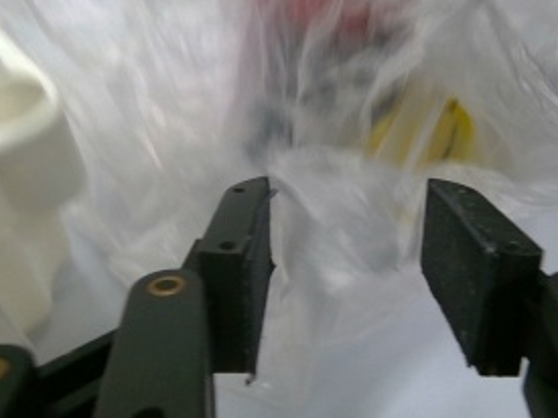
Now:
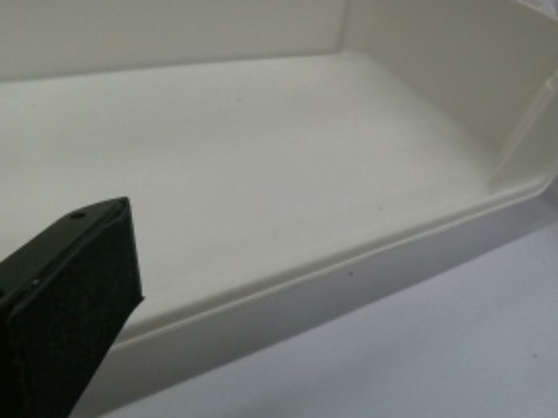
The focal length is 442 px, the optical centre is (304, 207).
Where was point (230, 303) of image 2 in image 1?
out of view
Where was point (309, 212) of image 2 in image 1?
out of view
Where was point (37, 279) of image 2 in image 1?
on the gripper
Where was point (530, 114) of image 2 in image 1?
hidden
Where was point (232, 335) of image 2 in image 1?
out of view
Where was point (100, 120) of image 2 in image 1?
out of view
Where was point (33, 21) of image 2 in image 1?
out of view
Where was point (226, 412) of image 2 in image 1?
out of view
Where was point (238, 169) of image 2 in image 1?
out of view
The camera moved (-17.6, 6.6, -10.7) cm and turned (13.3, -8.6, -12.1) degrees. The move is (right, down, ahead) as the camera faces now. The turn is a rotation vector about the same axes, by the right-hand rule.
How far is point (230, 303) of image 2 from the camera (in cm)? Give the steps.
Same point in image 1: out of view, so can't triangulate
Depth by eye ≈ 13.7 cm
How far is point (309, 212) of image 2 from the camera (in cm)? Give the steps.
Same point in image 1: out of view, so can't triangulate
Depth by eye ≈ 20.5 cm
